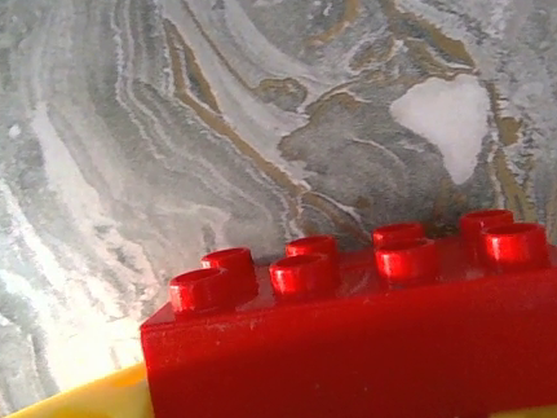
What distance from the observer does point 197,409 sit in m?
0.07

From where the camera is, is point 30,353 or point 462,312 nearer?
point 462,312

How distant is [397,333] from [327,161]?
4.4 centimetres

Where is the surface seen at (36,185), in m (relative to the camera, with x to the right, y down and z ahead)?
(-0.050, -0.005, 0.110)

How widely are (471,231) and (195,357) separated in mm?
50

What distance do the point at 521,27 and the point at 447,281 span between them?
60 mm

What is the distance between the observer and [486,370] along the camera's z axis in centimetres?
6.7

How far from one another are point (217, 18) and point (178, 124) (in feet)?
0.08

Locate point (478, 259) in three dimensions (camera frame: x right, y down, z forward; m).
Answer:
(0.031, 0.008, 0.076)

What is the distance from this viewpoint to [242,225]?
0.345 ft

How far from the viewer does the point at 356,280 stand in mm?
78

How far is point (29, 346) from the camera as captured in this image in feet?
0.37

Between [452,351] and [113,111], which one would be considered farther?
[113,111]

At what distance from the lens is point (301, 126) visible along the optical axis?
10.3 cm

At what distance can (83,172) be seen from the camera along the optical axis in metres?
0.11

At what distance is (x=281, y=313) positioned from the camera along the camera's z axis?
70mm

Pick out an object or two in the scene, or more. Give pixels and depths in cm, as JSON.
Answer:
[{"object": "red brick", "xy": [374, 335], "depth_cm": 6.9}]
